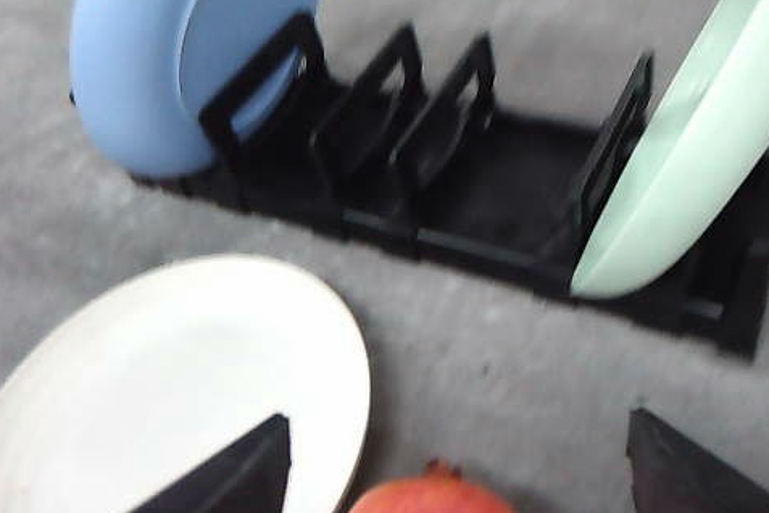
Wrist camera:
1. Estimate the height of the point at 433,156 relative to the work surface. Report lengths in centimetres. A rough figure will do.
3
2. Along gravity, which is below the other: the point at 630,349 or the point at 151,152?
point at 630,349
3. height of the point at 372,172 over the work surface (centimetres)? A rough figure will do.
2
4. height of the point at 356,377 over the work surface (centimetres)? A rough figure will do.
2
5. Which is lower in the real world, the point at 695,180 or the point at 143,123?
point at 143,123
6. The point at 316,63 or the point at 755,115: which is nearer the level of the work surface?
point at 316,63
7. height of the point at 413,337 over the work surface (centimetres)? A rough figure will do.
0
